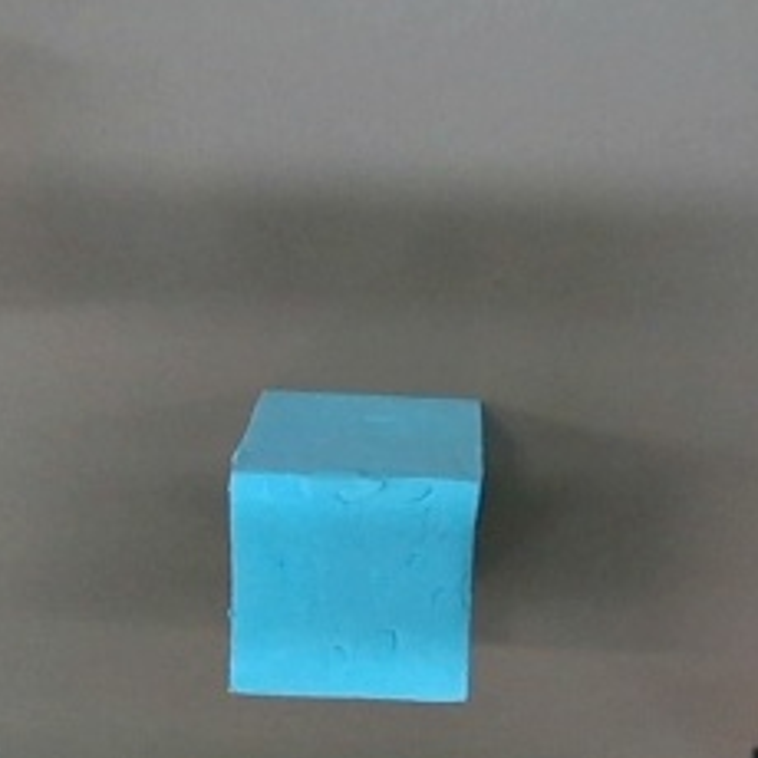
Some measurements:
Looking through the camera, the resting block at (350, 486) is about 11.9 in away.
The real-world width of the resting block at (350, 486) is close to 2.2 in.
